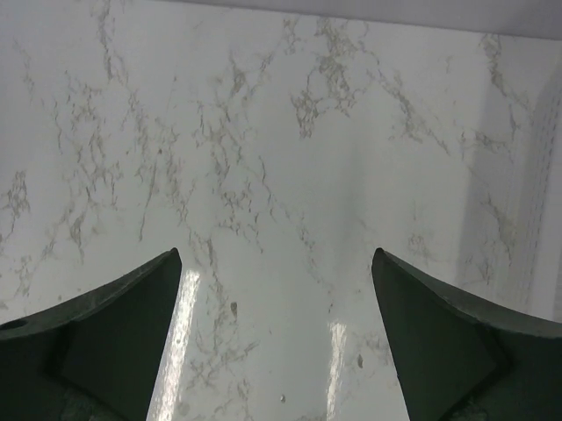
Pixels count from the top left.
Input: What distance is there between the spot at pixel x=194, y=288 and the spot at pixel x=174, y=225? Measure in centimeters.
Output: 6.8 cm
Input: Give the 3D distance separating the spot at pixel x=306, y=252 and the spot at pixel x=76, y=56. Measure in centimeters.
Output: 34.1 cm
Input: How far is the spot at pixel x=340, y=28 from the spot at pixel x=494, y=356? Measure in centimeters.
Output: 37.2 cm
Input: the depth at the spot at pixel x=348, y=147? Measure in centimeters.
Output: 34.6 cm
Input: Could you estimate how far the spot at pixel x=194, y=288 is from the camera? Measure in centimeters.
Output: 34.2 cm
